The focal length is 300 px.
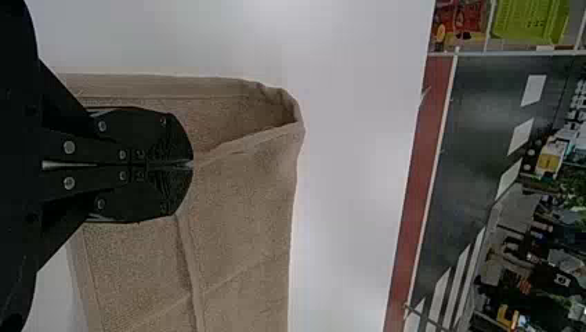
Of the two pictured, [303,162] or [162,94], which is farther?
[303,162]

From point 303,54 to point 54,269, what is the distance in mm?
278

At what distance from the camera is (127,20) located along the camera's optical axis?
0.645 ft

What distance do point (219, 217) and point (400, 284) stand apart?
10.953 feet

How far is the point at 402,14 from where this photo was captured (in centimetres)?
42.4

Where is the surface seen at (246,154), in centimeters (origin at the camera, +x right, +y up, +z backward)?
(-4.3, 1.0, -28.0)

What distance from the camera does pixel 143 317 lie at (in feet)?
0.83

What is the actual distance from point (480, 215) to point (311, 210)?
5.70 m

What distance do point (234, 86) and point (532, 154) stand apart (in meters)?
8.85

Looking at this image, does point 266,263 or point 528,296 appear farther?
point 528,296

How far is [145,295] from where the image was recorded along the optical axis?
9.79 inches

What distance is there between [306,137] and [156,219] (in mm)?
182

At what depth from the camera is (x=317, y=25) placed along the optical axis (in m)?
0.32

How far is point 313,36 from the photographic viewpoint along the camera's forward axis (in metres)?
0.32

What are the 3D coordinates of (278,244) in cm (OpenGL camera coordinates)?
(-1.7, -9.1, -34.3)

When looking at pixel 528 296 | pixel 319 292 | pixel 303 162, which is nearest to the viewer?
pixel 303 162

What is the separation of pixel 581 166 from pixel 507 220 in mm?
2400

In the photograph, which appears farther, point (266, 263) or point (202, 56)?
point (266, 263)

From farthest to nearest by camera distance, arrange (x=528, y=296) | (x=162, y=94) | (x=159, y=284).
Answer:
(x=528, y=296)
(x=159, y=284)
(x=162, y=94)

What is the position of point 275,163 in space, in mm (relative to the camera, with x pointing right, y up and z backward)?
(-18, 1, -304)

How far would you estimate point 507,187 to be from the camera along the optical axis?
6.26m

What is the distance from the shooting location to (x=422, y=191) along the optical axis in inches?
114.03

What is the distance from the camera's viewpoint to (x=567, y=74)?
7.70 metres
